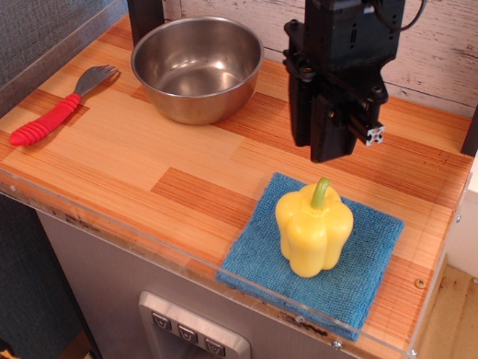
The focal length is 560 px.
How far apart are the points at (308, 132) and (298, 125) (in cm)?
1.0
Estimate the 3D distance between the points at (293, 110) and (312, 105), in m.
0.012
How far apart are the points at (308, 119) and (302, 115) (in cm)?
0.5
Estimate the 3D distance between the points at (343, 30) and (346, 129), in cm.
6.3
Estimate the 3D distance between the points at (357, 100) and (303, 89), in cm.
3.9
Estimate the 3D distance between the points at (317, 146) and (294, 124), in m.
0.031
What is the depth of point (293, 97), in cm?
33.9
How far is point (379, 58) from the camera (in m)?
0.307
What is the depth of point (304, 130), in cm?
35.1
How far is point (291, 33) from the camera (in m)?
0.335
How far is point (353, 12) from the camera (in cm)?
28.6
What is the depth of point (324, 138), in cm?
31.5
